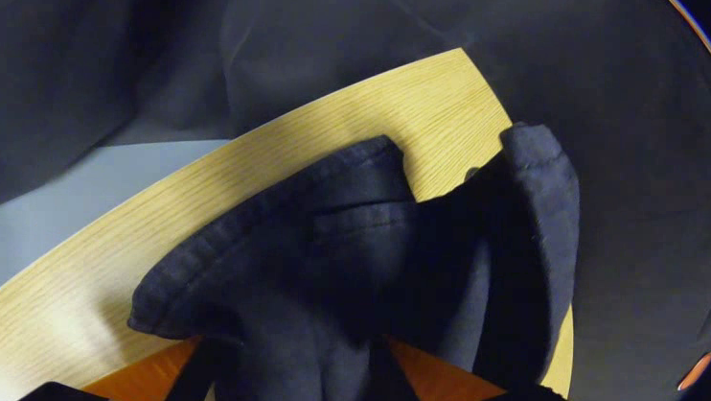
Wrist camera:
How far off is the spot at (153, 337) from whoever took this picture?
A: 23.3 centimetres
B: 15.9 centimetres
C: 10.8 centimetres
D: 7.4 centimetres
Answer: C
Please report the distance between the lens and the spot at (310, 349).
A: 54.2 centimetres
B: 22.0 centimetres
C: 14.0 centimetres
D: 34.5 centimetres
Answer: C
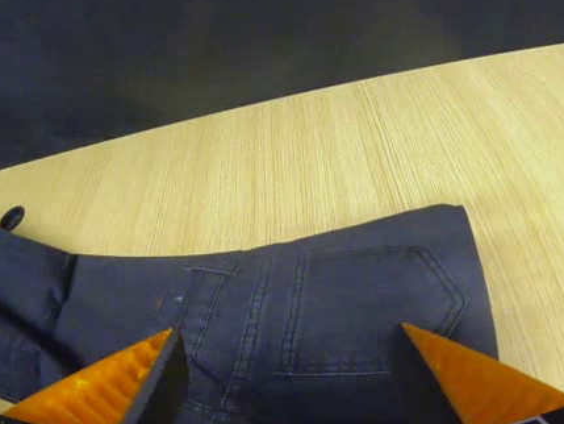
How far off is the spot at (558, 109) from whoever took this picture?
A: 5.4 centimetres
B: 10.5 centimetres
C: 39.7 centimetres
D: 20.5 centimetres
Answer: C
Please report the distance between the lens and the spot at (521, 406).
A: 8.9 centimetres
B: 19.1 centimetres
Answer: A
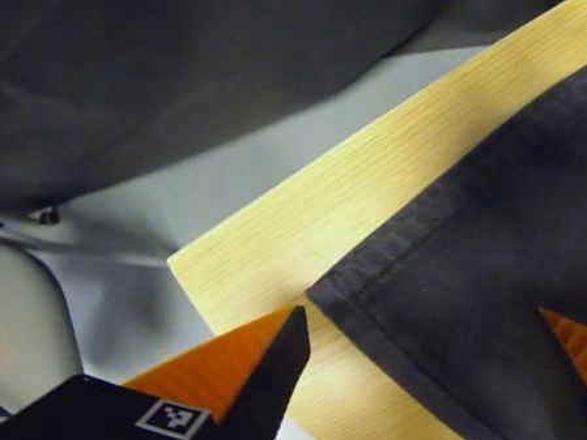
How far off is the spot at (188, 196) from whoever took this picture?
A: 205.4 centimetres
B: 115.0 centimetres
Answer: B
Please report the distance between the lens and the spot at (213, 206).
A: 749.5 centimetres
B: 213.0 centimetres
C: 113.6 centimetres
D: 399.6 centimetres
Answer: C
